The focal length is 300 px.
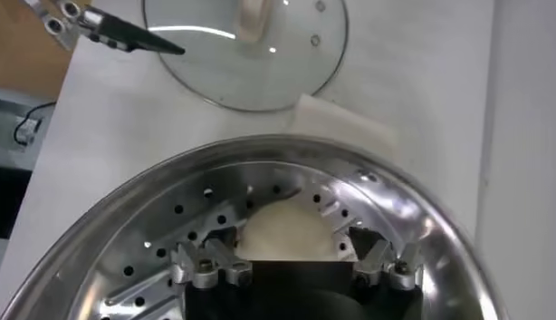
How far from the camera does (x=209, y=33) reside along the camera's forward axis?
396mm

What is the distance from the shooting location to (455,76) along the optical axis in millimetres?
472

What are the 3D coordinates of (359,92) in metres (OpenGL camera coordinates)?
(0.120, 0.099, -0.432)

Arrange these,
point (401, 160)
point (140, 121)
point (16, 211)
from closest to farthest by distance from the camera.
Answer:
point (140, 121) < point (401, 160) < point (16, 211)

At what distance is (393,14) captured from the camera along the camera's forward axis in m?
0.462

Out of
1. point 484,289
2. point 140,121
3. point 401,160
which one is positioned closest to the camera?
point 484,289

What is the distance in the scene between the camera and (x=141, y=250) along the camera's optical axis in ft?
0.790

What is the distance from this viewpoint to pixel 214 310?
0.127 metres

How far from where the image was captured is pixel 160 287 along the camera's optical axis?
24.0cm

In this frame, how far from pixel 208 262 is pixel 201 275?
1.4 centimetres

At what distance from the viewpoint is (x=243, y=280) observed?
0.468 feet

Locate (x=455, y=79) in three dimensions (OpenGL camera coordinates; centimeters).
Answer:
(28.4, 12.9, -47.2)

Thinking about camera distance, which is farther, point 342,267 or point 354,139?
point 354,139

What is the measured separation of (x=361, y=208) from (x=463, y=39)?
405 millimetres

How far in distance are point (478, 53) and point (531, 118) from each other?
133 millimetres

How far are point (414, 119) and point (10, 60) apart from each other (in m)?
1.234

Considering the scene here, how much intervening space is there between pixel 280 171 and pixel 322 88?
0.670 feet

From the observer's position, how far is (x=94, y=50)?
374mm

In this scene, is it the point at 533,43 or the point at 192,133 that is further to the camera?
the point at 533,43

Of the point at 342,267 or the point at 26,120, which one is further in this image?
the point at 26,120

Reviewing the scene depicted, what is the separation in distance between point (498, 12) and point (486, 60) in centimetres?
9.8

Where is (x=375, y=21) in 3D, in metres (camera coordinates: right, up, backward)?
(0.149, 0.212, -0.454)

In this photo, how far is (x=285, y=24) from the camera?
16.52 inches
